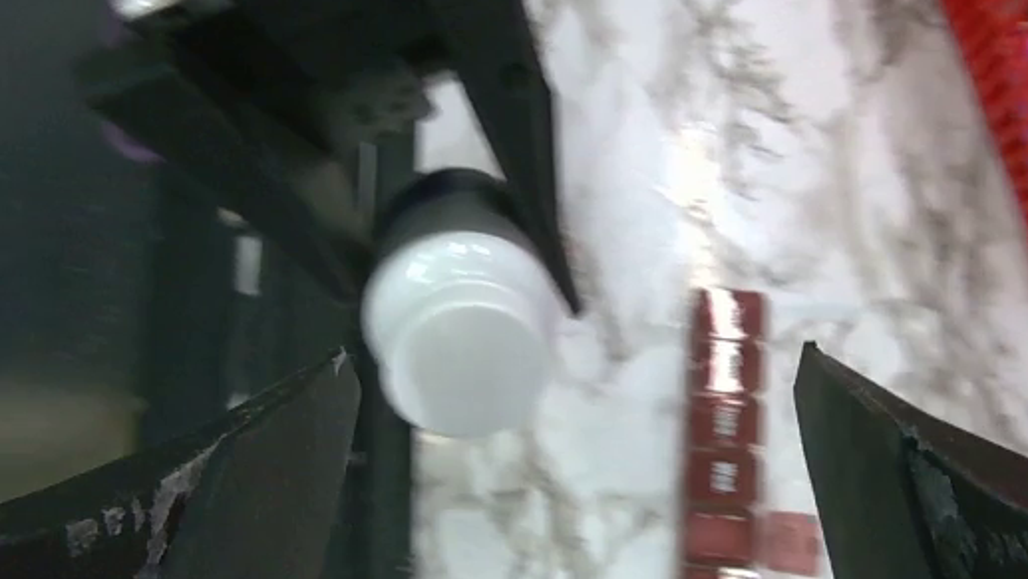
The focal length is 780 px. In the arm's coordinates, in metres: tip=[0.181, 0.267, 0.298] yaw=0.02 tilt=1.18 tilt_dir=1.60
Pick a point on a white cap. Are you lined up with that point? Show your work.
White cap: at (462, 309)
Where the gripper would land, going straight down: (610, 471)
Error right in the image: about -0.028 m
Error up in the image: about 0.020 m
Image right, in the arm's axes = (cos(yaw), sin(yaw)) = (cos(0.02), sin(0.02)) = (1.000, 0.020)
Image up, in the arm's axes = (-sin(yaw), cos(yaw)) = (-0.020, 1.000)
Move = error right * image right + error up * image up = -0.028 * (1.000, 0.020) + 0.020 * (-0.020, 1.000) = (-0.028, 0.019) m
New position = tip + move = (0.181, 0.267) + (-0.028, 0.019) = (0.153, 0.286) m
Length of the move = sqrt((-0.028)^2 + 0.019^2) = 0.034 m
Lined up (within 0.02 m)? 0.034 >= 0.02, so no
